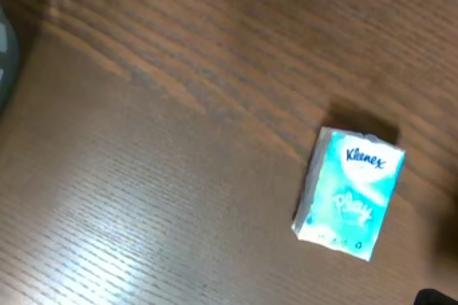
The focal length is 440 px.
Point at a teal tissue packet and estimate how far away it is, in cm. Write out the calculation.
Location: (356, 162)
Edge pixels: (329, 247), (365, 135)
Span in the image = √((365 − 329)² + (247 − 135)²) = 118 px
True span ≈ 7.5 cm
Distance from the camera = focal length × true span ÷ span in the image = 440 × 7.5 ÷ 118 = 28.0 cm
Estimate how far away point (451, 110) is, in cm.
29.7
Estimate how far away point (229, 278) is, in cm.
31.5
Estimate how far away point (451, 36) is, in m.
0.293
